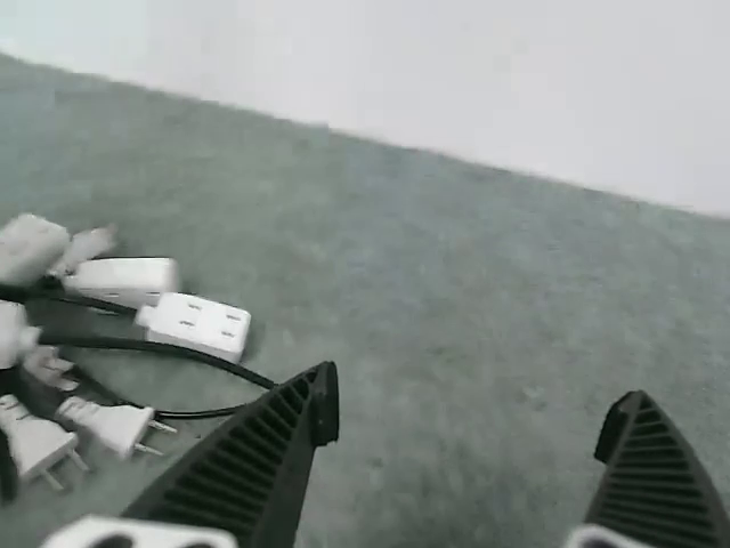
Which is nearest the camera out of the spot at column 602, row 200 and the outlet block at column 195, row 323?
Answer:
the outlet block at column 195, row 323
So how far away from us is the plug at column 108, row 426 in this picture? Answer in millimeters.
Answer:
249 mm
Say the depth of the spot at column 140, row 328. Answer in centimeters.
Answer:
29.0 cm
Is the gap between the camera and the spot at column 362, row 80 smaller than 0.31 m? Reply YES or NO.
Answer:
NO
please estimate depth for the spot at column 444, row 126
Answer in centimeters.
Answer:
47.2 cm
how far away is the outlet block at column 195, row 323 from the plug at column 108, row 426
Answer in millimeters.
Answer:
68 mm
